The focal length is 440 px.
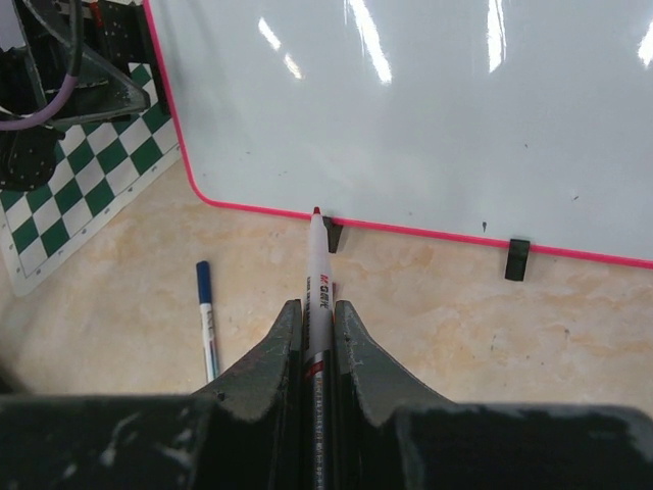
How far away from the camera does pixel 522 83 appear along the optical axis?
0.260 meters

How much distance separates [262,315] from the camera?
398mm

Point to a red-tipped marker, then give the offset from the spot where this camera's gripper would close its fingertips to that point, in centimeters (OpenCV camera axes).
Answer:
(316, 271), offset (-0.2, -1.2, 0.5)

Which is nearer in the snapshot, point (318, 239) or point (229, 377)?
point (229, 377)

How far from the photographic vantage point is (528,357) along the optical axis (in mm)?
313

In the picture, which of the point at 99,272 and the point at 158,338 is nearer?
the point at 158,338

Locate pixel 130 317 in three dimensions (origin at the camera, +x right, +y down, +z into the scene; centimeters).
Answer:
(-20.0, 7.4, 45.0)

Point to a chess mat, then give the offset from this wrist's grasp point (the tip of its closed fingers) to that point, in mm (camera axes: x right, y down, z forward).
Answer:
(76, 194), offset (-298, -82, 380)

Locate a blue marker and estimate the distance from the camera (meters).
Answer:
[205,306], 0.411 meters

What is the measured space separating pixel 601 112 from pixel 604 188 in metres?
0.048

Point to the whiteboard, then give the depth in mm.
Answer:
[473,112], 286 mm

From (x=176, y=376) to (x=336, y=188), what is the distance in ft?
0.755

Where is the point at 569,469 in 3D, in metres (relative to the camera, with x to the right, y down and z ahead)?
(0.017, 0.016, 0.030)

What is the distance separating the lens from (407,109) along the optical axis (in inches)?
12.10

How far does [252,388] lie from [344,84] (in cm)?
28.1

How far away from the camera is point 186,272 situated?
17.40 inches

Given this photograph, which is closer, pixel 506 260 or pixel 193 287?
pixel 506 260

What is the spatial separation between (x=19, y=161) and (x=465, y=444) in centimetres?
46.3

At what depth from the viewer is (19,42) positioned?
0.704 m

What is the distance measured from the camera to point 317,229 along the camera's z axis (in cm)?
17.8

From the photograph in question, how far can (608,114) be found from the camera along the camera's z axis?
247 mm
